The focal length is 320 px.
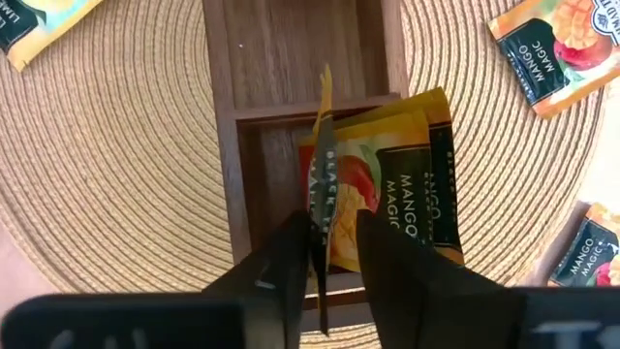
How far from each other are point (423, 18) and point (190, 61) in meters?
0.13

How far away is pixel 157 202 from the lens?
0.17 meters

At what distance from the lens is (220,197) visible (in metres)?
0.17

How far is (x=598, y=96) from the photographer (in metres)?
0.19

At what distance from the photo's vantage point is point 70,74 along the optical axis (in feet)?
0.54

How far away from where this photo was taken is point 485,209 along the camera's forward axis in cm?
18.4

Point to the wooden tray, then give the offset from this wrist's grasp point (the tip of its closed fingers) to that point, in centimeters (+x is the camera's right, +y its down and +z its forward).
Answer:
(225, 115), offset (-4.4, -4.2, 1.7)

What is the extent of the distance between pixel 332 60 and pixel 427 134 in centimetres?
8.6

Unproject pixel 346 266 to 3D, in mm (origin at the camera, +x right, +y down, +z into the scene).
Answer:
(13, 33, 112)

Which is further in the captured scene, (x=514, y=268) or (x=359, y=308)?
(x=514, y=268)

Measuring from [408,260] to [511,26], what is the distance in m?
0.18

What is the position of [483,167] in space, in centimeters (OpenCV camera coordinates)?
(10.3, -0.4, 18.3)

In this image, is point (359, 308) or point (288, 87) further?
point (288, 87)

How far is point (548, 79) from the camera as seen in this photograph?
0.588 feet

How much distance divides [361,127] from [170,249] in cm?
12.5

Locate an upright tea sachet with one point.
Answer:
(318, 184)

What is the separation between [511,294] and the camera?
0.131ft

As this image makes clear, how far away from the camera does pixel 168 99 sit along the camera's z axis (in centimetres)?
16.9

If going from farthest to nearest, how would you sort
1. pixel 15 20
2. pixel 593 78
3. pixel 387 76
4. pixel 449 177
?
1. pixel 593 78
2. pixel 15 20
3. pixel 387 76
4. pixel 449 177
